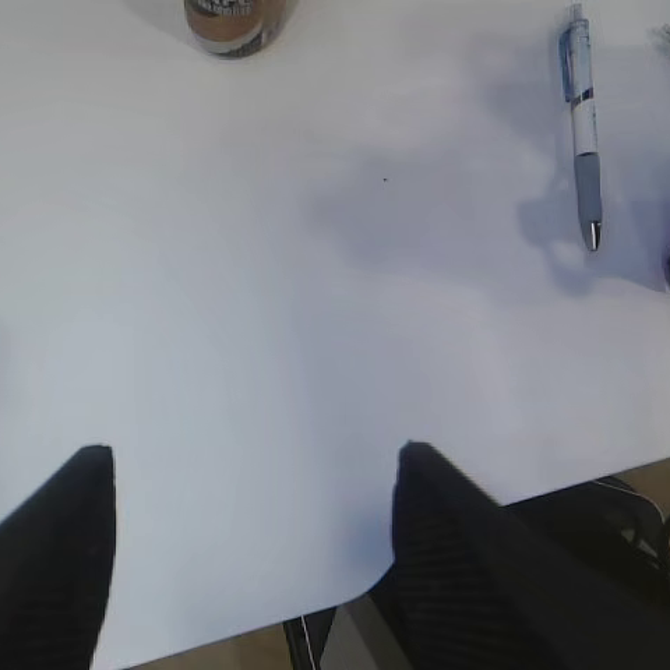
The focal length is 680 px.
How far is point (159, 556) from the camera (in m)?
0.367
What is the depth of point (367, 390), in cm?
38.1
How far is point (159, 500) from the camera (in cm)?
37.2
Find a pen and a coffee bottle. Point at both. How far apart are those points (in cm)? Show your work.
Pen: pixel (574, 41), depth ~ 40.4 cm
Coffee bottle: pixel (233, 28), depth ~ 37.4 cm
Offset in the image plane ~ 19.8 cm
Depth offset = 40.4 - 37.4 = 3.0 cm
Straight-line distance = sqrt(offset in the image plane**2 + depth offset**2) = sqrt(19.8**2 + 3.0**2) = 20.0 cm
